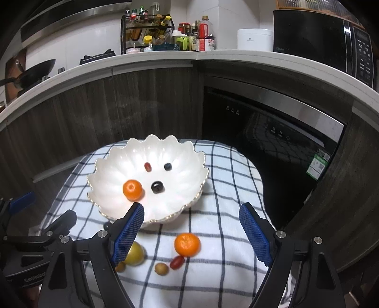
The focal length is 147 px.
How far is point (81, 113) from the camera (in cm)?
43.9
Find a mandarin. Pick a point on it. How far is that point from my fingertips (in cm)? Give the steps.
Where the fingertips would meet: at (192, 203), depth: about 12.9 cm
Mandarin: at (132, 190), depth: about 29.6 cm
Forward = object depth - fingertip depth = 29.6 - 12.9 = 16.7 cm
Right of the fingertips: about -12.8 cm
Down from the fingertips: about 2.1 cm
Distance = sqrt(forward^2 + right^2 + down^2) = sqrt(16.7^2 + (-12.8)^2 + 2.1^2) = 21.1 cm
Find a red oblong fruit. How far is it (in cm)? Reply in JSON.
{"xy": [177, 262], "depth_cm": 20.0}
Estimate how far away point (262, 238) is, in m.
0.07
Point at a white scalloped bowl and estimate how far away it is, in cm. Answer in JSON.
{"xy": [106, 170], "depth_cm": 34.0}
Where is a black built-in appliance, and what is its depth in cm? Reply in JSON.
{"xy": [261, 132], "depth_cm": 44.1}
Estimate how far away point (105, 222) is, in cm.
26.3
